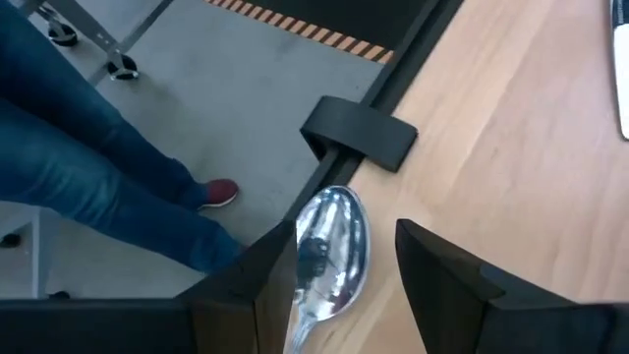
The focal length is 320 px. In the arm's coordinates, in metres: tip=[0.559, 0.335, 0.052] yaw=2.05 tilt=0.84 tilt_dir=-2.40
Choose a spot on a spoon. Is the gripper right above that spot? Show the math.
Spoon: at (332, 250)
Where the gripper would land: (355, 244)
Offset right in the image ~ -0.010 m
Offset up in the image ~ -0.002 m
Image right, in the arm's axes = (cos(yaw), sin(yaw)) = (cos(2.05), sin(2.05)) = (-0.461, 0.887)
Image up, in the arm's axes = (-sin(yaw), cos(yaw)) = (-0.887, -0.461)
Move = offset right * image right + offset up * image up = -0.010 * (-0.461, 0.887) + (-0.002) * (-0.887, -0.461) = (0.006, -0.008) m
New position = tip + move = (0.559, 0.335) + (0.006, -0.008) = (0.565, 0.327) m
Distance to move = sqrt(0.006**2 + (-0.008)**2) = 0.010 m
Lined up (within 0.02 m)? 0.010 < 0.02, so yes
